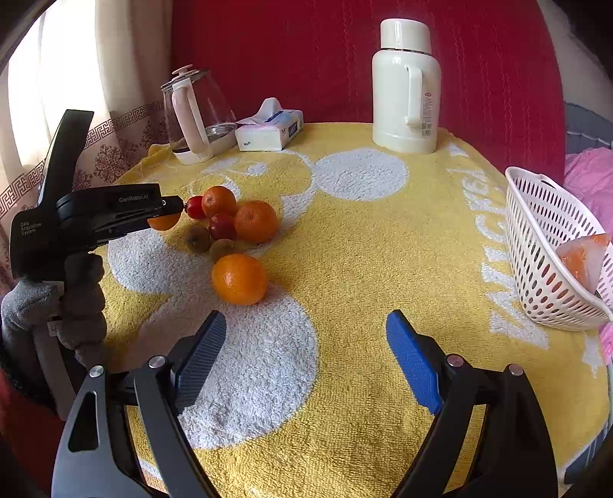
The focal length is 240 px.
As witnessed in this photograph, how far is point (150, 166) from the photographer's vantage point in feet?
1.435

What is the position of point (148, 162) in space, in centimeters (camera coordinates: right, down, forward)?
(-36.1, -20.6, 43.2)

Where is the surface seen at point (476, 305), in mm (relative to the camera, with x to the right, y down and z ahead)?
(135, 42, 144)

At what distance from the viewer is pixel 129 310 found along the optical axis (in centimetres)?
17.5

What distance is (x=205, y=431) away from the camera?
0.102 metres

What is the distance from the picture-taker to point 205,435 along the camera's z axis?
101 millimetres

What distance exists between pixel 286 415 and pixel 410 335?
8.5cm

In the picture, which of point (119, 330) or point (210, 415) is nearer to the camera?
point (210, 415)

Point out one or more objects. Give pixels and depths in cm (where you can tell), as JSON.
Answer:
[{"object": "small red tomato", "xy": [195, 207], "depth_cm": 25.4}, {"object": "pink handle", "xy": [197, 115], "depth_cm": 33.6}, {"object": "red fabric backdrop", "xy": [325, 53], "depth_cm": 59.1}, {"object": "white perforated plastic basket", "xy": [544, 260]}, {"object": "dark red plum-like fruit", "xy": [222, 226], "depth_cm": 22.0}, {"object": "yellow-and-white terry towel", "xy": [367, 237], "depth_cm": 21.1}]

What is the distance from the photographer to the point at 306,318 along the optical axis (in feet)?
0.527

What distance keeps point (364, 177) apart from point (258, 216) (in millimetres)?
157

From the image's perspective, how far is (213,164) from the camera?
393mm

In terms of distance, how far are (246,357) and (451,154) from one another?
1.434 feet

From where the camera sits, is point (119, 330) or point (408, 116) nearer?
point (119, 330)

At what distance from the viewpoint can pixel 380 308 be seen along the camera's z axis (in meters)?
0.158

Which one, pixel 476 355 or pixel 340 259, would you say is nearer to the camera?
pixel 476 355

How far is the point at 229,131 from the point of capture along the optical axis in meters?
0.419

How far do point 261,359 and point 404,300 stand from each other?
11.0cm
